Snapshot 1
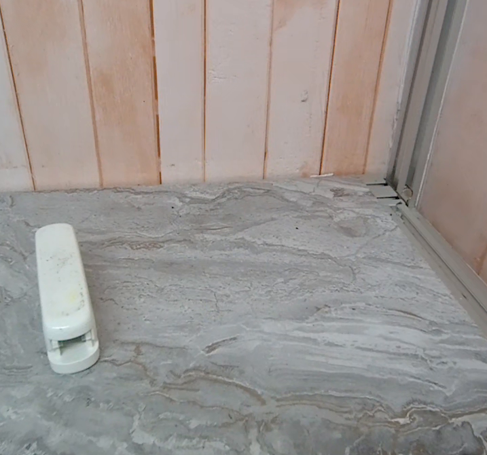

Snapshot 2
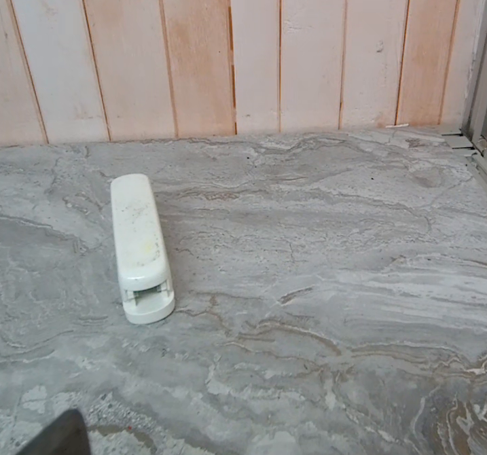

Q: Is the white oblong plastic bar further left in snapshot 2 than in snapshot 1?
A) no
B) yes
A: A
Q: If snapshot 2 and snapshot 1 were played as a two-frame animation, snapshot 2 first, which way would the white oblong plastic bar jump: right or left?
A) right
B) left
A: B
